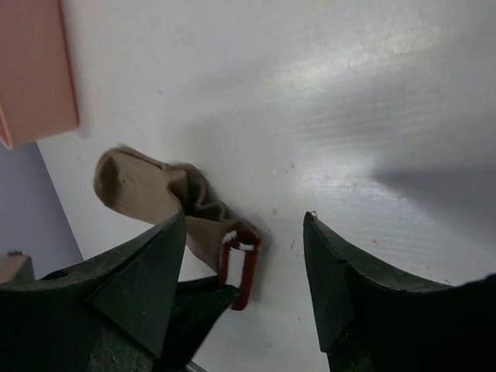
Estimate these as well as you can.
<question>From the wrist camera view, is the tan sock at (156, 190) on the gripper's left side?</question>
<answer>yes</answer>
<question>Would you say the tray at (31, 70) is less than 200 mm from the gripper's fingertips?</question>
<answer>no</answer>
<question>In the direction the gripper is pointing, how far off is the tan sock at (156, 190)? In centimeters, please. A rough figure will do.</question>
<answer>11 cm along the approach axis.</answer>
